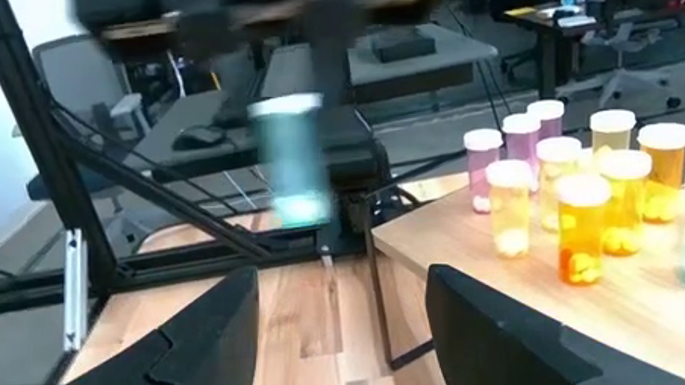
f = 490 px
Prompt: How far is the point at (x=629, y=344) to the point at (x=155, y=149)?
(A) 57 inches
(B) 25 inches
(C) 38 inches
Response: C

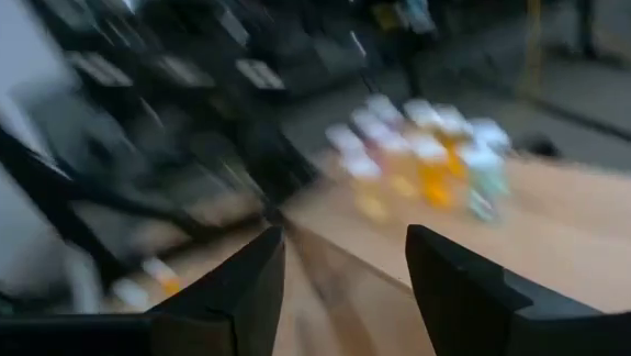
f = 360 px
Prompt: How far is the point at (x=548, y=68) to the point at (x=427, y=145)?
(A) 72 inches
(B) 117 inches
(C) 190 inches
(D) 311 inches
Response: B

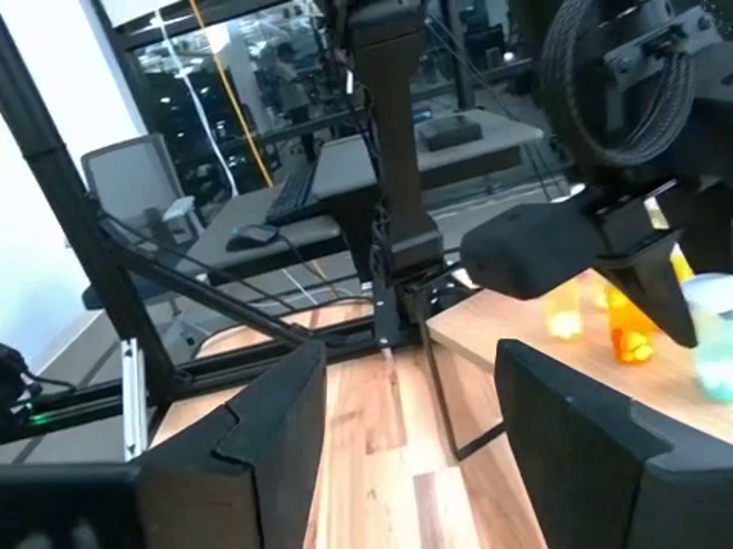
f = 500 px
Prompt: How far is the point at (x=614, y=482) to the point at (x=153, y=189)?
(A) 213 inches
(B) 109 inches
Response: B

